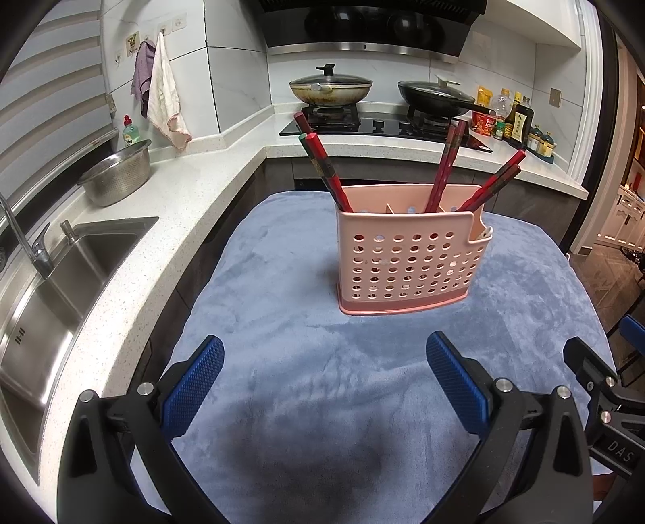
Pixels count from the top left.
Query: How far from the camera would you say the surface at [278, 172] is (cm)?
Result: 75.1 cm
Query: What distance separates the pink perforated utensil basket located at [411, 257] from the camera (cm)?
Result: 24.9 cm
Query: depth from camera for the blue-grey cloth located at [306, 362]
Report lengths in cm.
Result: 26.1 cm
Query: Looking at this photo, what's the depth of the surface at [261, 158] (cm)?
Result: 67.5 cm
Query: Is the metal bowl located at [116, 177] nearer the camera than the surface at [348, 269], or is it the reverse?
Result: The surface at [348, 269]
